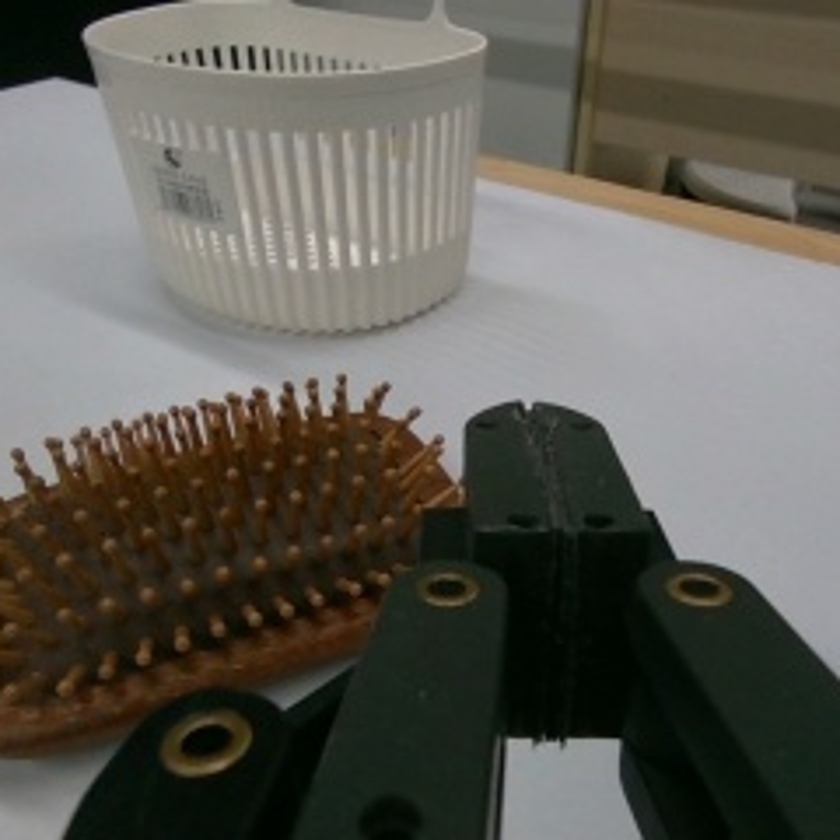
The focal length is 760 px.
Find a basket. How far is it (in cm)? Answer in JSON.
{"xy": [292, 113], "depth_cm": 24.6}
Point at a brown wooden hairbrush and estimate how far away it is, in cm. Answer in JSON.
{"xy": [183, 568], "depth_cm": 16.6}
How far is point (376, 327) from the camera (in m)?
0.31
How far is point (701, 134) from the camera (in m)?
1.37
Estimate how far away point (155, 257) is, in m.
0.32
